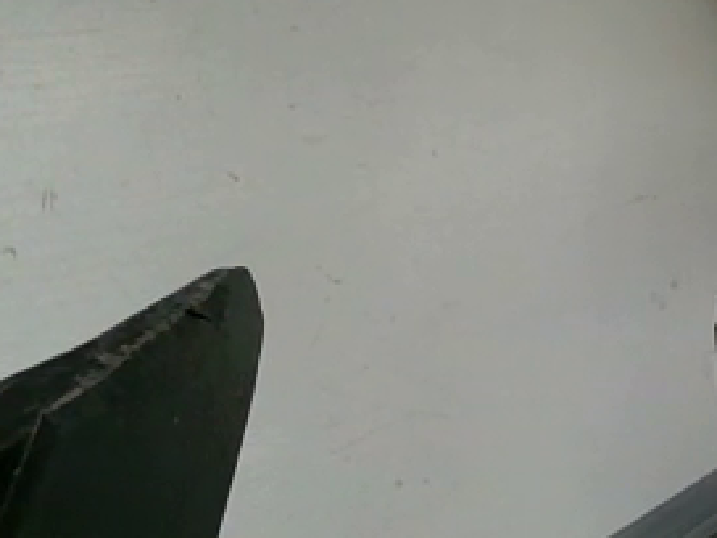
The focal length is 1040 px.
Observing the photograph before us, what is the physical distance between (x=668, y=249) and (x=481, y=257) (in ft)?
0.45

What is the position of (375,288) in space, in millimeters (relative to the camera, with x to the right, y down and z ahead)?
(8, 8, 418)

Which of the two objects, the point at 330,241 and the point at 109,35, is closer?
the point at 109,35

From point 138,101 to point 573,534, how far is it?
28.0 cm

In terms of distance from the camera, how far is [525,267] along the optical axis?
1.541ft

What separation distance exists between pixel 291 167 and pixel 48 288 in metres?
0.10

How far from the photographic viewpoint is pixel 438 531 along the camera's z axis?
0.43m

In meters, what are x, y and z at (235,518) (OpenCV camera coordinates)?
(-0.041, 0.086, 0.380)

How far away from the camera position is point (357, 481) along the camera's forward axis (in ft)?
1.35

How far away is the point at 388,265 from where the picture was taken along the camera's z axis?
42.2 cm

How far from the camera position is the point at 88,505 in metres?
0.10

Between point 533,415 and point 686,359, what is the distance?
0.395ft

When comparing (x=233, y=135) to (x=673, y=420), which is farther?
(x=673, y=420)

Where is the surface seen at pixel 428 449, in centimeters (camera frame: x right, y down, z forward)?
(3.0, 7.4, 43.3)

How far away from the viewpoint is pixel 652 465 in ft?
1.71

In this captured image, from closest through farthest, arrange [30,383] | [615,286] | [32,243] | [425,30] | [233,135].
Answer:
[30,383] < [32,243] < [233,135] < [425,30] < [615,286]

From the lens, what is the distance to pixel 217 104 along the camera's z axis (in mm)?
378

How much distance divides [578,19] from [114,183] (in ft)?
0.83

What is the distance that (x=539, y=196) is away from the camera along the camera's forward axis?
476 millimetres

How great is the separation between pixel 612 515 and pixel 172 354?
421mm

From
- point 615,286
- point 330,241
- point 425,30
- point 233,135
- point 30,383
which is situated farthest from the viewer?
point 615,286

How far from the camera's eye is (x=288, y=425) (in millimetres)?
393
